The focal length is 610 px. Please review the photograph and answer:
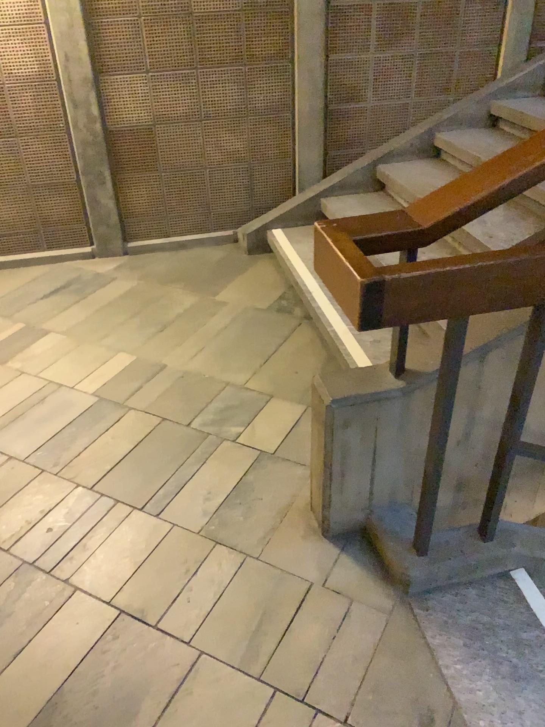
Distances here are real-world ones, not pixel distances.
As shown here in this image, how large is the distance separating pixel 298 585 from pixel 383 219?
99 cm

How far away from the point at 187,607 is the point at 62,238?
2.48m

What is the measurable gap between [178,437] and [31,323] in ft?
3.94

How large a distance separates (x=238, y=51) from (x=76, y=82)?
2.76ft

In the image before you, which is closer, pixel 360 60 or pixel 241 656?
pixel 241 656

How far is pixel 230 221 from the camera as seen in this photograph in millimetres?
3619

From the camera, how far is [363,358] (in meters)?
2.19

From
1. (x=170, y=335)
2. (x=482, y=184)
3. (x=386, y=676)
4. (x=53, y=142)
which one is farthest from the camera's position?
(x=53, y=142)

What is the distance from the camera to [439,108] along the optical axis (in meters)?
3.52

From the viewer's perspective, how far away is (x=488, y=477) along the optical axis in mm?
1745

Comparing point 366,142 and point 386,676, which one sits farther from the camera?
point 366,142

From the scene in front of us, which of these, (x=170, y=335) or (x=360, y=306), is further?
(x=170, y=335)

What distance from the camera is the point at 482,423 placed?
1.66m

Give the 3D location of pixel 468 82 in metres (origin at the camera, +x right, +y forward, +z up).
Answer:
(1.14, 3.51, 1.58)

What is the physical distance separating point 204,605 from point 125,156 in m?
2.50

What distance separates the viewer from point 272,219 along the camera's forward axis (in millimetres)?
3559

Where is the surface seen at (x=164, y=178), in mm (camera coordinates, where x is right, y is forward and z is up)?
(-599, 3402, 992)

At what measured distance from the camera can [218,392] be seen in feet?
7.90

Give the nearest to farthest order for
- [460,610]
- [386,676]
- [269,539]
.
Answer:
[386,676] → [460,610] → [269,539]

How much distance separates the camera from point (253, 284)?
3.21 metres

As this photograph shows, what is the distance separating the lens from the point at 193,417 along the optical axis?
2.28 metres

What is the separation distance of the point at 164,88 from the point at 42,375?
5.39ft

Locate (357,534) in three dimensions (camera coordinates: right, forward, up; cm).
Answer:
(25, 177, -52)
